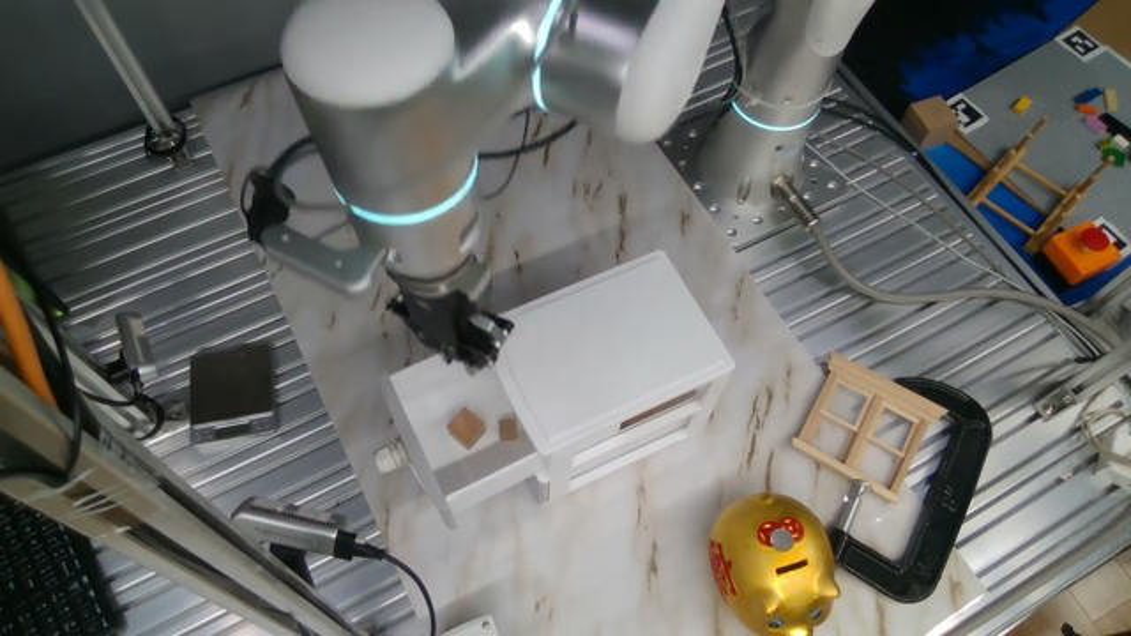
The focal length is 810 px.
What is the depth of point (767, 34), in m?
0.977
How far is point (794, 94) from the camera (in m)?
1.023
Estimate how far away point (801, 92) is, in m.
1.021
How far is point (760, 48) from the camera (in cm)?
99.6
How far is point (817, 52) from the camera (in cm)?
95.9
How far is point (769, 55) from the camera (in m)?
0.990
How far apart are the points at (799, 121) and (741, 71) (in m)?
0.103
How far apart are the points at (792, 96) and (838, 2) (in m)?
0.160
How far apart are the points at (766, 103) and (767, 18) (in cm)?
11.1
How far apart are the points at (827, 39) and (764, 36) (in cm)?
7.9
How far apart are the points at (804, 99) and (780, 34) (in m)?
0.107
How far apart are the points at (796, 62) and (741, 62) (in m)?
0.087
